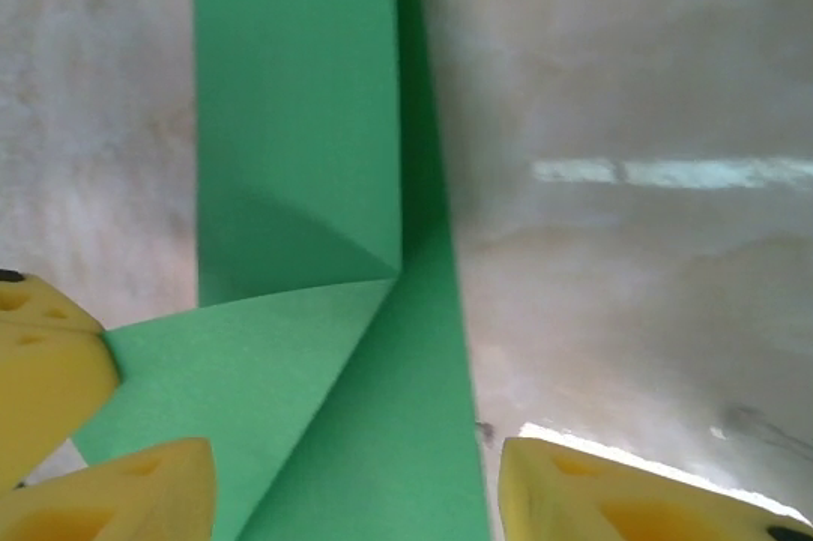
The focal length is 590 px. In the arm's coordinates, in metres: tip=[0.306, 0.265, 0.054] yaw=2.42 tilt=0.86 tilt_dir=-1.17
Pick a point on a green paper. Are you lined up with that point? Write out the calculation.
Green paper: at (319, 364)
Spot straight below the gripper: (512, 391)
Offset right in the image ≈ -0.040 m
Offset up in the image ≈ 0.001 m
Image right, in the arm's axes = (cos(yaw), sin(yaw)) = (cos(2.42), sin(2.42)) = (-0.751, 0.661)
Image up, in the arm's axes = (-sin(yaw), cos(yaw)) = (-0.661, -0.751)
Move = offset right * image right + offset up * image up = -0.040 * (-0.751, 0.661) + 0.001 * (-0.661, -0.751) = (0.029, -0.027) m
Target = tip + move = (0.306, 0.265) + (0.029, -0.027) = (0.335, 0.238) m
Length of the move = sqrt(0.029^2 + (-0.027)^2) = 0.040 m
Lined up (within 0.02 m)? 0.040 >= 0.02, so no
